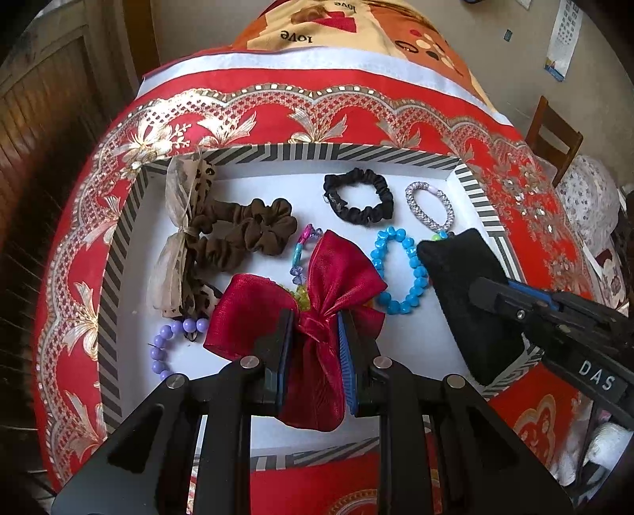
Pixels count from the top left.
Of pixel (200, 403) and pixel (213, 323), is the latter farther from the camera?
Yes
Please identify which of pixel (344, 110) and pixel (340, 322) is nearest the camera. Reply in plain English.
pixel (340, 322)
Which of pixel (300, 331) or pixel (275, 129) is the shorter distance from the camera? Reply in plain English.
It looks like pixel (300, 331) is nearer.
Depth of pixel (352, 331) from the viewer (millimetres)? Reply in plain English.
99 mm.
